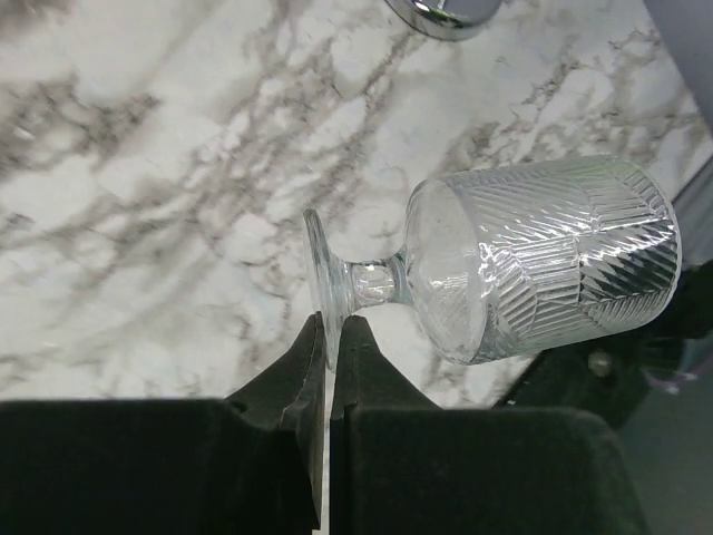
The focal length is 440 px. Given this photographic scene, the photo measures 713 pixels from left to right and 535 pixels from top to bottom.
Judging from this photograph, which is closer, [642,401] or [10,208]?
[10,208]

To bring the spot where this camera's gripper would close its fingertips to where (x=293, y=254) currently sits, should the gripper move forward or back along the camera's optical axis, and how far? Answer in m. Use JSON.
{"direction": "forward", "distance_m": 0.202}

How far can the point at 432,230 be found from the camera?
14.0 cm

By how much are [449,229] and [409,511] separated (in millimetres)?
111

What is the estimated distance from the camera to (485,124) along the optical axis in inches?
16.96

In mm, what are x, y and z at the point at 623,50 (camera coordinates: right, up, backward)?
(314, 264, -513)

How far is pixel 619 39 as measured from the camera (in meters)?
0.513

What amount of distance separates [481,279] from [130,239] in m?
0.272

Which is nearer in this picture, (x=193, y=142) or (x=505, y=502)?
(x=505, y=502)

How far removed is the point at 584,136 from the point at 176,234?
1.426 feet

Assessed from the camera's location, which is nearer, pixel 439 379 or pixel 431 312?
pixel 431 312

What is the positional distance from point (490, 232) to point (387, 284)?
0.125 ft

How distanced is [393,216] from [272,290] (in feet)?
0.411

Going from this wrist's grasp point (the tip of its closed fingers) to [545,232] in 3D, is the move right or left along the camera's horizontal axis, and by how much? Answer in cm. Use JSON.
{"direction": "right", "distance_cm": 6.1}

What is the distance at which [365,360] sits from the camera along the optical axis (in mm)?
101

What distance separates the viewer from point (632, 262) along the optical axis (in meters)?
0.131

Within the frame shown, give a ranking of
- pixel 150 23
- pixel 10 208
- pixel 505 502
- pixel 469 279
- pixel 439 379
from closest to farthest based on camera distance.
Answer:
1. pixel 505 502
2. pixel 469 279
3. pixel 10 208
4. pixel 150 23
5. pixel 439 379

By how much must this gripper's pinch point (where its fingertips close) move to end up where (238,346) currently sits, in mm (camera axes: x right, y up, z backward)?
(-85, -37, -182)

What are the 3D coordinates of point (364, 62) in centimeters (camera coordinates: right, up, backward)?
(0.5, 18.6, -38.5)

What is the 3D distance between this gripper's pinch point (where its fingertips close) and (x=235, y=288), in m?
0.204

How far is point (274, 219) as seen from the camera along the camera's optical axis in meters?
0.347

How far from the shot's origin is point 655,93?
531mm

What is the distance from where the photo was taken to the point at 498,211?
128 mm

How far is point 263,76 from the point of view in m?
0.350

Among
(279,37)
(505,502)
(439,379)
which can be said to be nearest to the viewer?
(505,502)

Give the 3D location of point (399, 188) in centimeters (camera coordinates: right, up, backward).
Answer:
(3.6, 7.5, -39.1)

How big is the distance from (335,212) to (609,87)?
1.235 feet
